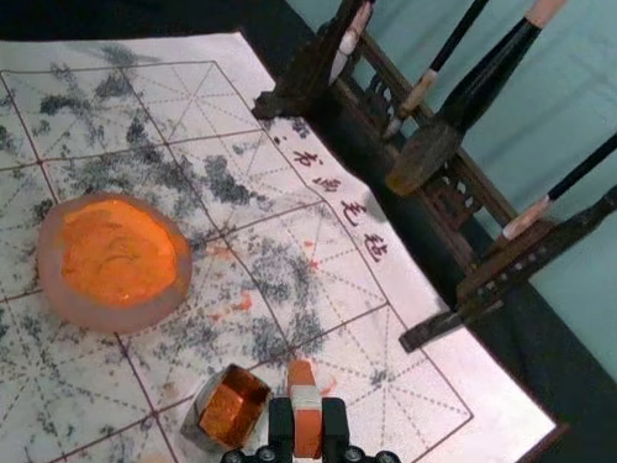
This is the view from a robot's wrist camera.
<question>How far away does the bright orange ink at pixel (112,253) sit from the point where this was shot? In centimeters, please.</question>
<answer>It's 30.7cm away.</answer>
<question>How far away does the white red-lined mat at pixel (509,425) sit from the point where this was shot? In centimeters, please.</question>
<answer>It's 34.4cm away.</answer>
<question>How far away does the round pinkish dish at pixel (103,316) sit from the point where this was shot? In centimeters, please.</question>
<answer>It's 28.4cm away.</answer>
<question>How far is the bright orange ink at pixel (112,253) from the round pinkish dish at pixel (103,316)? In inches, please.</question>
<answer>Somewhere around 1.7in.</answer>
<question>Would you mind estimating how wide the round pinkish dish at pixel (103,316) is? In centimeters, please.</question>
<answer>It's about 9.2cm across.</answer>
